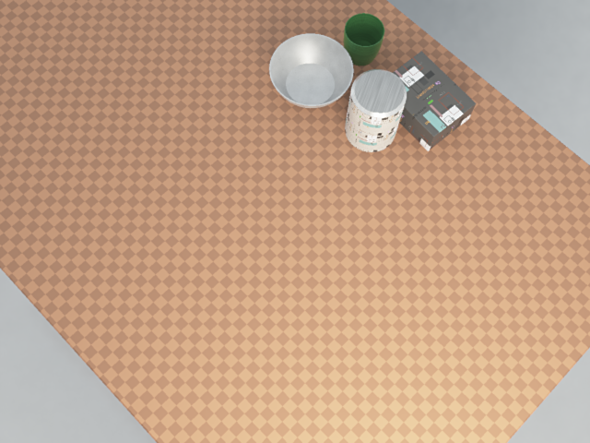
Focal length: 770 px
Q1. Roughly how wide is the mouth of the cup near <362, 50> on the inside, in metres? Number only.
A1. 0.056

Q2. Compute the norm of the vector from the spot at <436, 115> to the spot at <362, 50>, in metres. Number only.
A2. 0.145

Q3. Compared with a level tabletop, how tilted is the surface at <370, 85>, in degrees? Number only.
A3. 0

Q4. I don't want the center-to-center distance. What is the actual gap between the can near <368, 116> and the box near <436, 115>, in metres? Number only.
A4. 0.005

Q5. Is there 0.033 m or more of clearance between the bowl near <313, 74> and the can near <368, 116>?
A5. No

